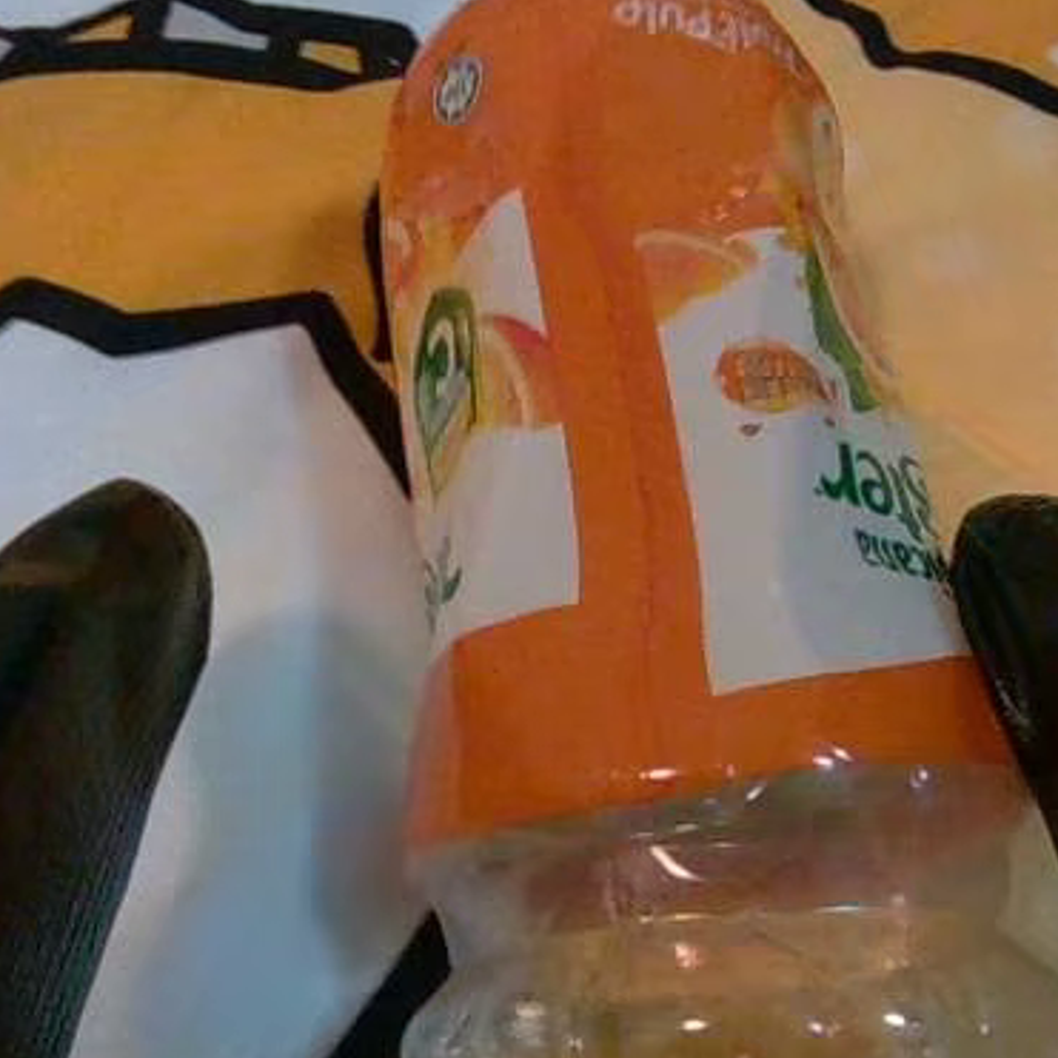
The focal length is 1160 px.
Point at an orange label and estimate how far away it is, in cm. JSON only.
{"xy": [685, 594], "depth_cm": 8.8}
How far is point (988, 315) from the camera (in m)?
0.152
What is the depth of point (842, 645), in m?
0.088
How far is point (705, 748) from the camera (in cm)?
8.3
